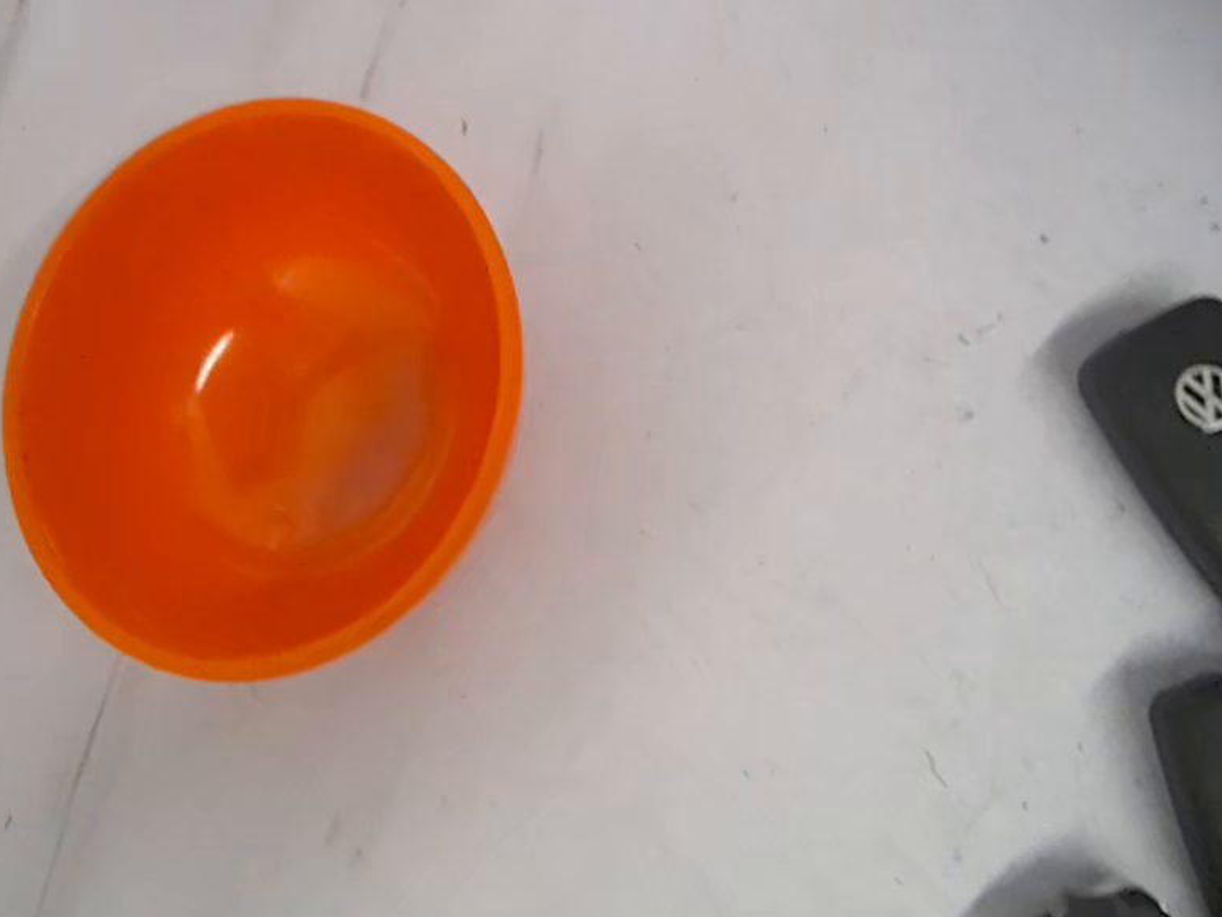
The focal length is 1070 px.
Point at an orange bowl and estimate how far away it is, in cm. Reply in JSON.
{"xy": [261, 382], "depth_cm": 25.5}
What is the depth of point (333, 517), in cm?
24.5
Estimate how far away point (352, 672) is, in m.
0.247
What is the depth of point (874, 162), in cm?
24.9
